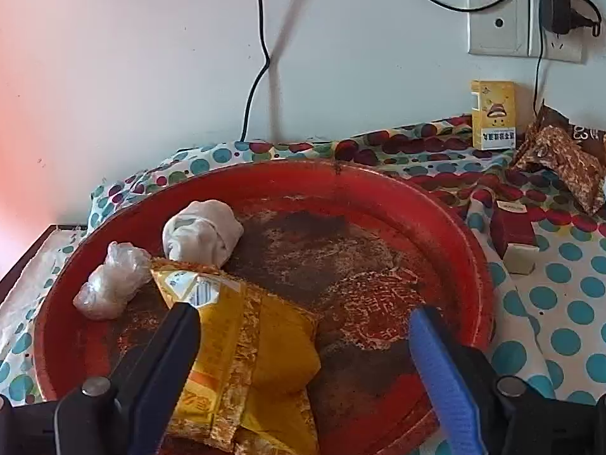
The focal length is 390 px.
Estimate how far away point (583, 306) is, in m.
0.228
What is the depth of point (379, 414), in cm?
19.2
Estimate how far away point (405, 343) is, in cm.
23.3
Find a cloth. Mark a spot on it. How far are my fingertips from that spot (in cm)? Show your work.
Where the fingertips would meet: at (302, 304), depth ≈ 13.1 cm
Cloth: at (206, 232), depth ≈ 28.7 cm
Forward = object depth - fingertip depth = 28.7 - 13.1 = 15.6 cm
Right of the fingertips ≈ -7.3 cm
Down from the fingertips ≈ -1.2 cm
Distance = sqrt(forward^2 + right^2 + down^2) = sqrt(15.6^2 + (-7.3)^2 + (-1.2)^2) = 17.3 cm
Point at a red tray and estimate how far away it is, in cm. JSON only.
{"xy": [332, 235], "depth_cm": 34.0}
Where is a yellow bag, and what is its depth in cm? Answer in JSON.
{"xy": [244, 401], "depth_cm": 15.7}
